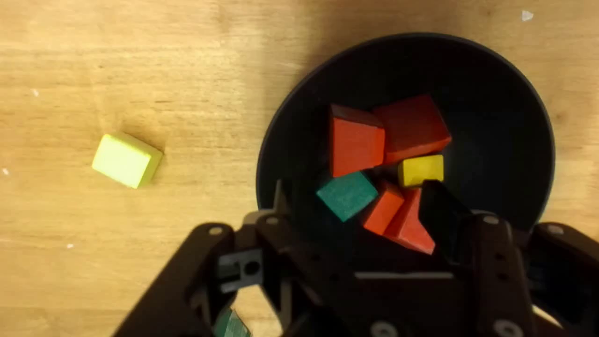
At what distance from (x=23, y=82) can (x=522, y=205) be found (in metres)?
0.351

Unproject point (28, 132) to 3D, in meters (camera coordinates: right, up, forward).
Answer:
(-0.207, 0.029, 0.262)

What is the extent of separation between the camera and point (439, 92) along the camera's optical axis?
23.3 cm

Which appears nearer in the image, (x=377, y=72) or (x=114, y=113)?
(x=377, y=72)

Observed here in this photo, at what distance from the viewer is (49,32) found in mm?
238

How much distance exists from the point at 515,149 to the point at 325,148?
0.400ft

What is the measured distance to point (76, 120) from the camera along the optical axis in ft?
0.847

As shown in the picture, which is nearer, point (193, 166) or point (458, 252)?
point (458, 252)

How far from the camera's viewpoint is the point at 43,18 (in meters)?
0.235

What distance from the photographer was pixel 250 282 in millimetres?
118

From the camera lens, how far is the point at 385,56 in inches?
7.75

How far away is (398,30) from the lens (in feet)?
0.761

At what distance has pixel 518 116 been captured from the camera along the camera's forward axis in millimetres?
198

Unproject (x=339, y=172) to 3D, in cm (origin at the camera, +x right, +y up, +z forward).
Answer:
(2.5, -0.1, 21.5)

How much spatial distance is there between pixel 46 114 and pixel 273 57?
176mm

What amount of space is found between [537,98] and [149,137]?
0.253 meters

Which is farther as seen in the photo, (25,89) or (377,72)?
(25,89)

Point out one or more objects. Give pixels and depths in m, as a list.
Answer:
- yellow block (122, 161): 0.237 m
